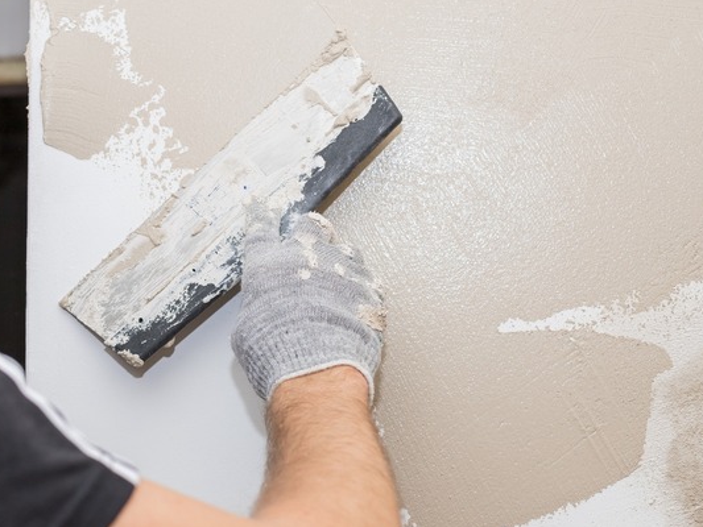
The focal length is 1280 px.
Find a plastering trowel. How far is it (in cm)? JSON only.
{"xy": [218, 204], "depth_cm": 96.9}
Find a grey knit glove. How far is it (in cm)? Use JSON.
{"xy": [304, 303], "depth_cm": 91.3}
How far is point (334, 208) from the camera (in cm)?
98.7
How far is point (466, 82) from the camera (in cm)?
98.3
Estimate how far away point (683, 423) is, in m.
0.961
